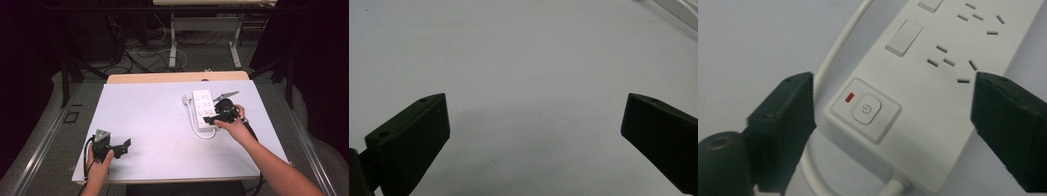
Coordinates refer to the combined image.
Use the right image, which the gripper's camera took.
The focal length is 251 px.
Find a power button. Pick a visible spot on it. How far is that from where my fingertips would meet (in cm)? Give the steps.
Where the fingertips would meet: at (890, 87), depth ~ 11.2 cm
Power button: at (866, 108), depth ~ 15.7 cm
Forward = object depth - fingertip depth = 15.7 - 11.2 = 4.5 cm
Right of the fingertips ~ -1.1 cm
Down from the fingertips ~ 1.6 cm
Total distance = sqrt(forward**2 + right**2 + down**2) = sqrt(4.5**2 + (-1.1)**2 + 1.6**2) = 4.9 cm
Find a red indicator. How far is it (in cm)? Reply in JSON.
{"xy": [849, 98], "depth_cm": 16.1}
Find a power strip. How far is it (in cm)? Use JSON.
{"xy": [966, 44], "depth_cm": 17.3}
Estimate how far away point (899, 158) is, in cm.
14.5
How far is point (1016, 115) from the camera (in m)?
0.075
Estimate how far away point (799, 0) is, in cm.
23.1
